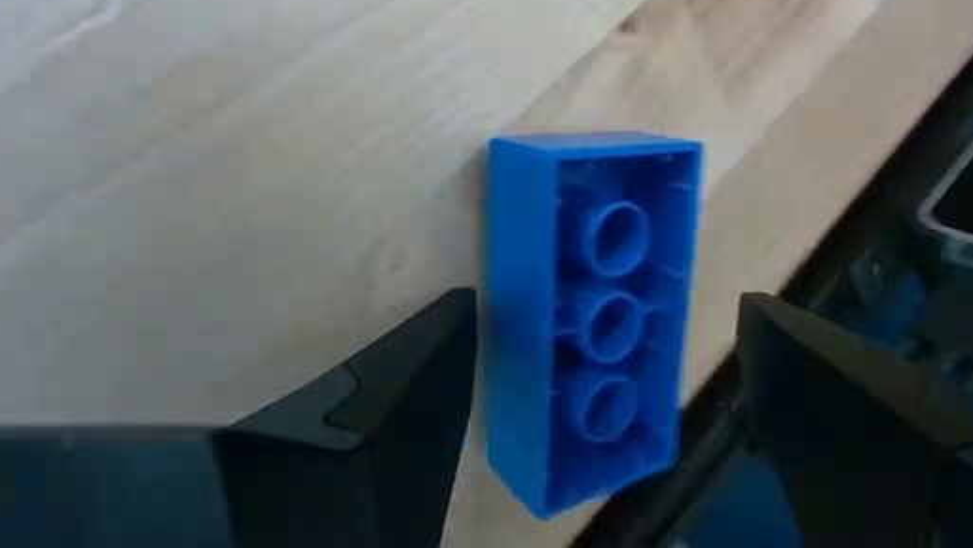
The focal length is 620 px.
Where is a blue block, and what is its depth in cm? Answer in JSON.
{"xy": [592, 209], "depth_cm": 9.8}
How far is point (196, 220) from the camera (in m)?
0.088
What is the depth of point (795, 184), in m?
0.162
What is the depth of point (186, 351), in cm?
9.1
